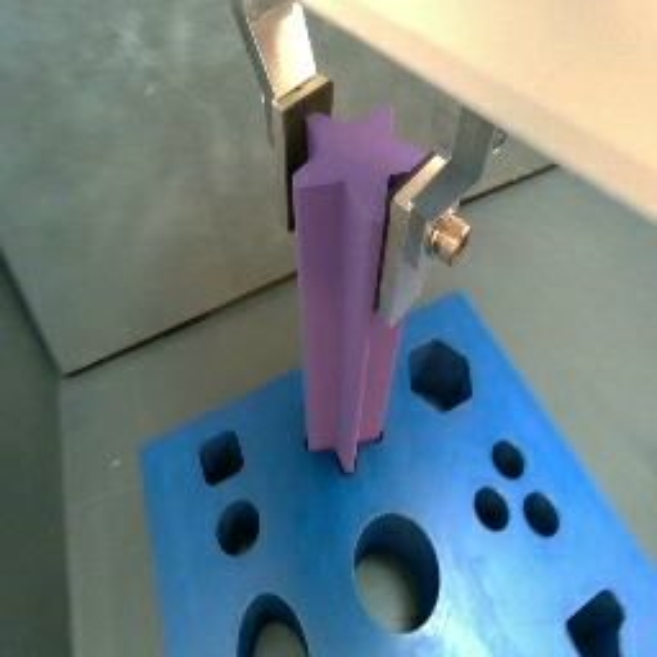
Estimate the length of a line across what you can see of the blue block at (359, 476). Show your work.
Actual span ≈ 24.7 cm
Endpoints: (145, 476), (586, 476)
Apparent span = 586 − 145 = 441 px
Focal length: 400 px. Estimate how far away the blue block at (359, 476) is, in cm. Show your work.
Depth = focal length × actual span ÷ apparent span = 400 × 24.7 ÷ 441 = 22.4 cm
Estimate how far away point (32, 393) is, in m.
0.279
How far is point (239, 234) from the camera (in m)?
0.352
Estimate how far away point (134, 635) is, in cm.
22.9
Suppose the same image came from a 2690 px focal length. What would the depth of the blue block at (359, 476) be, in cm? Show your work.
Depth = focal length × actual span ÷ apparent span = 2690 × 24.7 ÷ 441 = 150.7 cm
